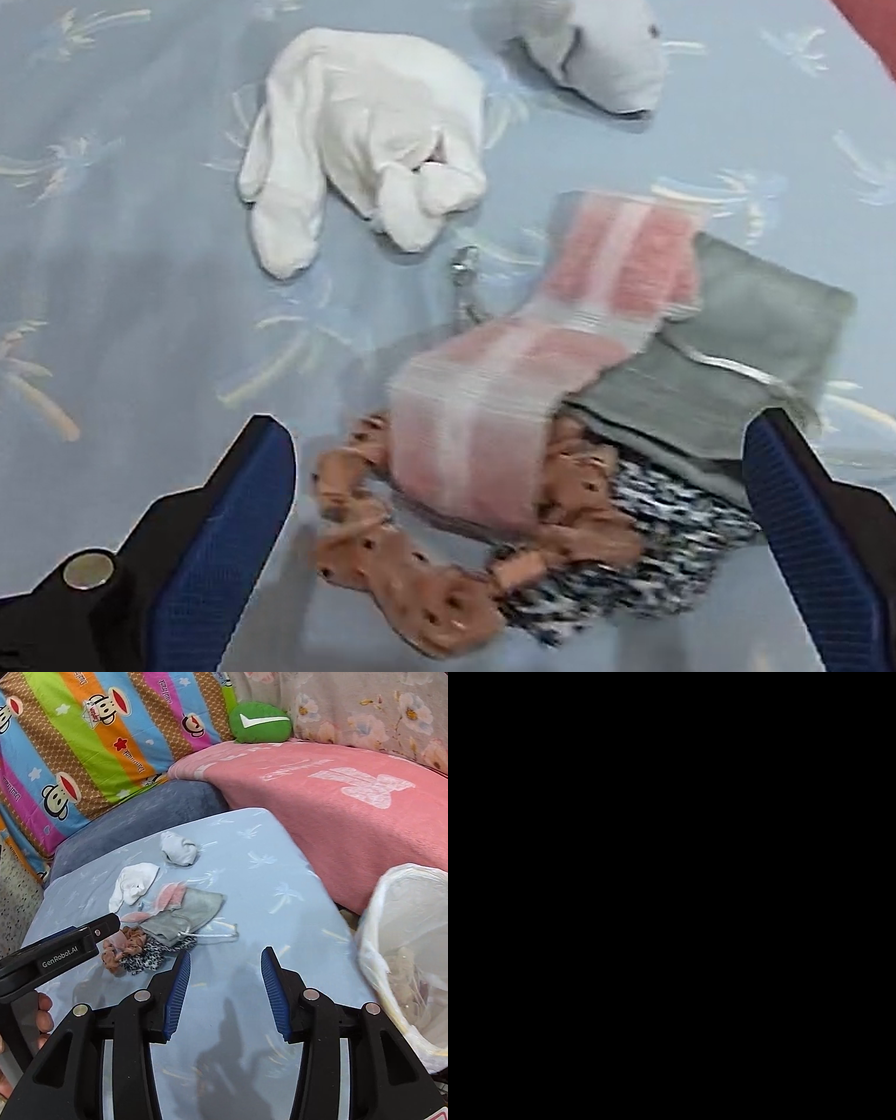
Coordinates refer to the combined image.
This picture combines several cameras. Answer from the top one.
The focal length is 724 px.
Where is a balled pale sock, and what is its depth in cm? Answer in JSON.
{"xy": [592, 35], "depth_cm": 25.0}
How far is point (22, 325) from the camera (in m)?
0.181
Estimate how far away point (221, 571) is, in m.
0.081
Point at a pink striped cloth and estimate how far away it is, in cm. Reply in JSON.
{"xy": [543, 365], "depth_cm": 17.3}
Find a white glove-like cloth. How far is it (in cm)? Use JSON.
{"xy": [362, 140], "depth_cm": 22.0}
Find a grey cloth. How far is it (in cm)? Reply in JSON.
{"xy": [740, 343], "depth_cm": 21.6}
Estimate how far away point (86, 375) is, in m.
0.177
